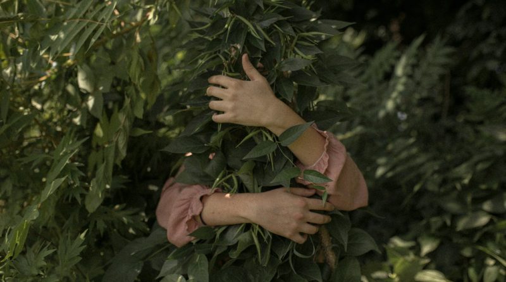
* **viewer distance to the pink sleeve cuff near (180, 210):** 2.27m
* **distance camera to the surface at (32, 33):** 2.23m
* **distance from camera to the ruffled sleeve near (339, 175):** 2.22m
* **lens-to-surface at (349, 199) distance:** 2.27m
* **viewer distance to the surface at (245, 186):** 2.23m
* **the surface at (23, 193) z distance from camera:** 2.36m
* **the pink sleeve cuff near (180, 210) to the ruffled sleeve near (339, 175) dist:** 0.43m
